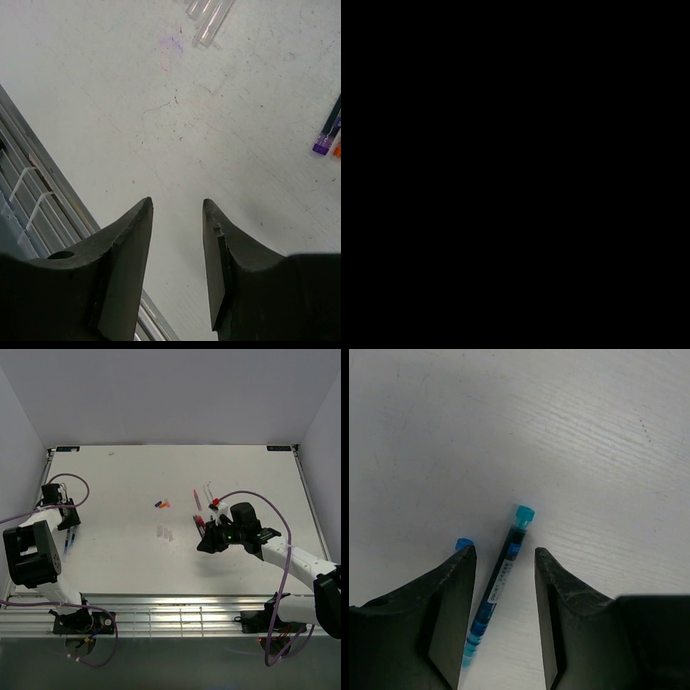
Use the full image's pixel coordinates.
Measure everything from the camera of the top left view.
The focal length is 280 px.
**Depth of the slotted metal rail near (39, 192) from the viewer in meters?**
0.363

**What's the difference between how far the surface at (76, 38) is and how far the surface at (75, 251) is from the camera in meters?**
0.224

**Next, the distance between the slotted metal rail near (39, 192) and the surface at (75, 251). [meters]**
0.316

**Could you check which is nearer to the camera, the surface at (155, 242) or the surface at (212, 47)?**
surface at (212, 47)

**Camera distance of the surface at (222, 69) in meters?**
0.215

**The surface at (212, 47) from the surface at (222, 69), distance in meters?**
0.020

**Compute the depth of the surface at (37, 226) in camera coordinates. [meters]**
0.366

